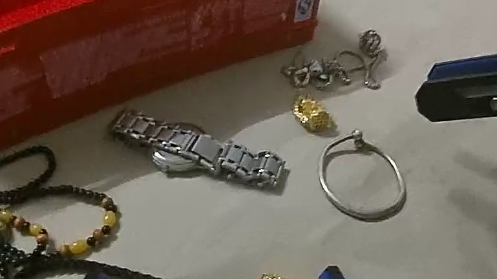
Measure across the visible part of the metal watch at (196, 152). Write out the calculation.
Real span ≈ 9.0 cm
Opposite edges: (110, 132), (285, 174)
Apparent span = sqrt((285 - 110)^2 + (174 - 132)^2) = 180 px
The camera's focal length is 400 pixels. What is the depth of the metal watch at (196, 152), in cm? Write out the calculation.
Distance from the camera = focal length * real span / apparent span = 400 * 9.0 / 180 = 20.0 cm
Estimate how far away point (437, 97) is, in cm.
15.0
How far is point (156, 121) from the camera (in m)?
0.200
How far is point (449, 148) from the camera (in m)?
0.201
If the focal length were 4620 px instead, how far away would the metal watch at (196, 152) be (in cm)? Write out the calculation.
Distance from the camera = focal length * real span / apparent span = 4620 * 9.0 / 180 = 231.0 cm
